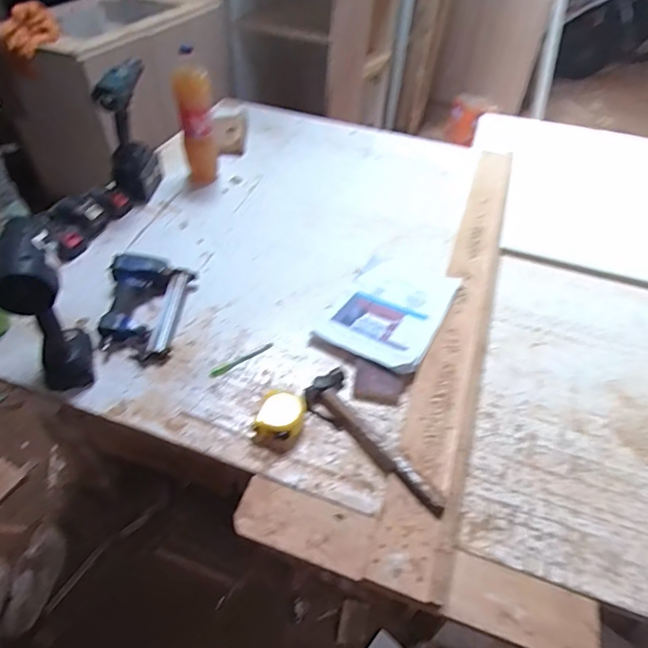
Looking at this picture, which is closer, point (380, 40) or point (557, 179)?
point (557, 179)

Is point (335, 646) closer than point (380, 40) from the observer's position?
Yes

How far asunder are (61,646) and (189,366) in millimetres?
1044

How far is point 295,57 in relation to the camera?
5.916 feet

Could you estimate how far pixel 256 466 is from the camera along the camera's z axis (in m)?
0.73

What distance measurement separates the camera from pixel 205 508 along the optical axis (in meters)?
1.45

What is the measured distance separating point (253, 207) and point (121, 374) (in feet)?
1.87

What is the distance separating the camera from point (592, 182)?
60.51 inches

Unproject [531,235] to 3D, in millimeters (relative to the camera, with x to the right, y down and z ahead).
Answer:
(560, -239, 1275)

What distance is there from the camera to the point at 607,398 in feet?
2.81

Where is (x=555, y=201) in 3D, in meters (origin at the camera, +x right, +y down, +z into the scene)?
(0.683, -0.362, 1.396)

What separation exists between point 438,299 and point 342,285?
0.20m

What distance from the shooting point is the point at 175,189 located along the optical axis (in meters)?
1.27

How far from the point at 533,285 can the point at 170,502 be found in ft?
4.06

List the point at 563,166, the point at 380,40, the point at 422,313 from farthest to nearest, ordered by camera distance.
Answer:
the point at 380,40, the point at 563,166, the point at 422,313

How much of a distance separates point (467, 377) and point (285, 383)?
1.070 feet

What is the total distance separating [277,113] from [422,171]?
53.2cm

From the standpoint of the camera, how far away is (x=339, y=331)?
0.91 meters

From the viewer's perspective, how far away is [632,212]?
1.44 metres

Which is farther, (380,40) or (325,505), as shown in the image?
(380,40)

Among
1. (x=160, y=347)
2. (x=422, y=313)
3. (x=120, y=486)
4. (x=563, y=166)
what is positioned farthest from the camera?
(x=563, y=166)

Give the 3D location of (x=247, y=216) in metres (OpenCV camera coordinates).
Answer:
(-0.194, -0.271, 1.192)

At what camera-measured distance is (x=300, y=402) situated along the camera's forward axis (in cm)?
77.7
